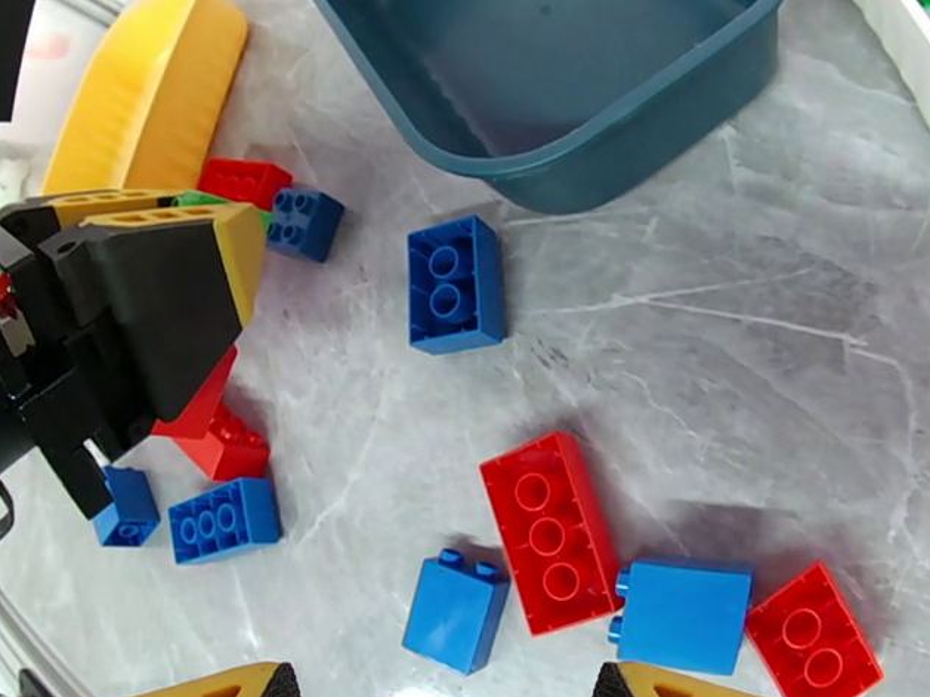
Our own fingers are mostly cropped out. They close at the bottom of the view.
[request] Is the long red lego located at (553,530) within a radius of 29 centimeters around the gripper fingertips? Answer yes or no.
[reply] yes
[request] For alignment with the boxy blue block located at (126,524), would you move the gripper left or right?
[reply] left
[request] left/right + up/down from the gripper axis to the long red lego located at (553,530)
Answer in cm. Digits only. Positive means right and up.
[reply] (3.7, -5.6)
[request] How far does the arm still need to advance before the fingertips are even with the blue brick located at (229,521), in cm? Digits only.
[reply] 16.7
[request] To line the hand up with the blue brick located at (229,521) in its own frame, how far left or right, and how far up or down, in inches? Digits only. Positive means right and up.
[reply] (-4.1, -4.2)
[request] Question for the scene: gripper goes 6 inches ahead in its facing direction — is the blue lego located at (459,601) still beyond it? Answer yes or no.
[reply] no
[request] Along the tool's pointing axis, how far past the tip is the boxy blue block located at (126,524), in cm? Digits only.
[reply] 19.4
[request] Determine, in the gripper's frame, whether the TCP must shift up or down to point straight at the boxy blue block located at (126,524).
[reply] down
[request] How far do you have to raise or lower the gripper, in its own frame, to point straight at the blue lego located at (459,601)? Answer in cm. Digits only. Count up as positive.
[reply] -8.8
